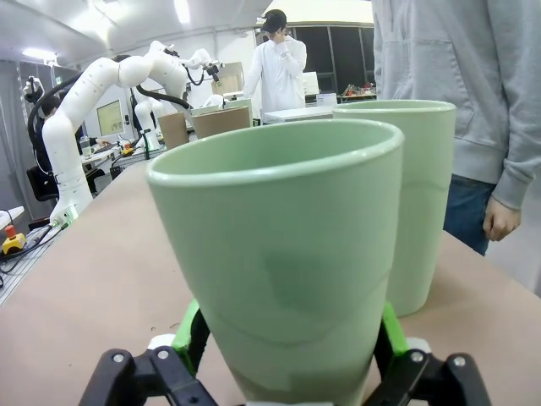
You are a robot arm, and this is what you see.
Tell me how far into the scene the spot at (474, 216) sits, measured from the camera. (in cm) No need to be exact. About 53 centimetres from the camera.
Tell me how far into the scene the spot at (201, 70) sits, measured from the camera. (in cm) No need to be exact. About 227 centimetres from the camera.
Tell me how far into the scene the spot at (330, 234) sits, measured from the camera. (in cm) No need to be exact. About 6 centimetres from the camera.
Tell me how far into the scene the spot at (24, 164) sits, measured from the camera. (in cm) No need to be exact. About 365 centimetres from the camera.
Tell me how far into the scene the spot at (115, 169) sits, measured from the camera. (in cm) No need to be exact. About 233 centimetres from the camera.
